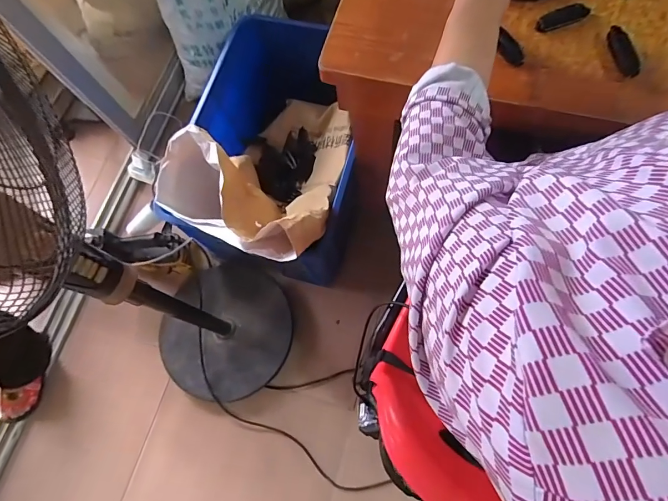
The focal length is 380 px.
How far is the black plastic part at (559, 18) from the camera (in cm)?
54.6
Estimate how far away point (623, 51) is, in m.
0.508
